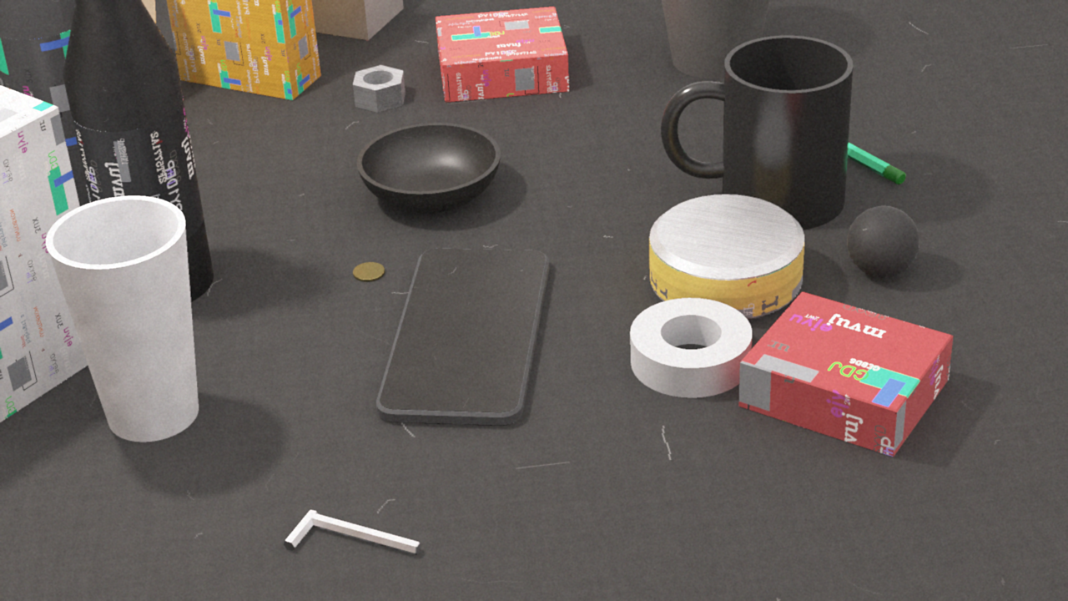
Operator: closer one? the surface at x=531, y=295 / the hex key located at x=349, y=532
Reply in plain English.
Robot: The surface at x=531, y=295 and the hex key located at x=349, y=532 differ in depth, and the closer of them is the hex key located at x=349, y=532.
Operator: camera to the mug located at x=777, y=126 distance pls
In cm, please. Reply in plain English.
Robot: Looking through the camera, the mug located at x=777, y=126 is about 100.5 centimeters away.
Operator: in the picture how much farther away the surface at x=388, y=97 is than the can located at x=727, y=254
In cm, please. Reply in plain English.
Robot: The difference in camera distance, the surface at x=388, y=97 minus the can located at x=727, y=254, is 22.6 centimeters.
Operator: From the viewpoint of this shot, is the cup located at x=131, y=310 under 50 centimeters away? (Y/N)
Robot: N
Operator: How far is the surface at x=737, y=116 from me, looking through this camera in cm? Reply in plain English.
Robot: From where the picture was taken, the surface at x=737, y=116 is about 101.9 centimeters away.
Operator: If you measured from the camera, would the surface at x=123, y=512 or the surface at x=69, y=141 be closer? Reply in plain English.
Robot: The nearer to the camera, of the surface at x=123, y=512 and the surface at x=69, y=141, is the surface at x=123, y=512.
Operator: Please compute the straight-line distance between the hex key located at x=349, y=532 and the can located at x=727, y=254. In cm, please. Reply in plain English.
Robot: Straight-line distance, the hex key located at x=349, y=532 to the can located at x=727, y=254: 26.5 centimeters.
